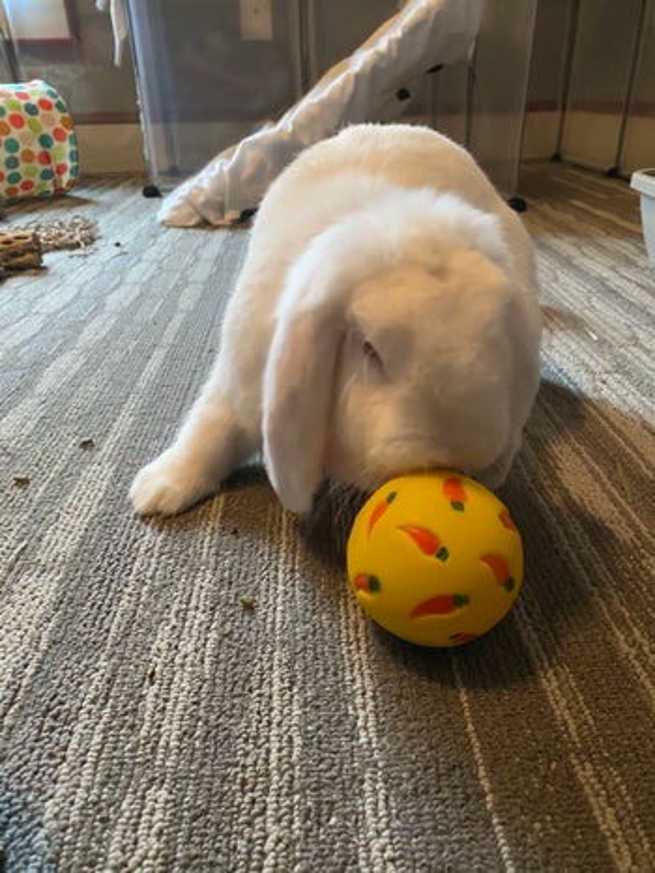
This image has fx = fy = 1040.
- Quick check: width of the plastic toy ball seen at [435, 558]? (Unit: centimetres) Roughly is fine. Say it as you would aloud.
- Seven centimetres.
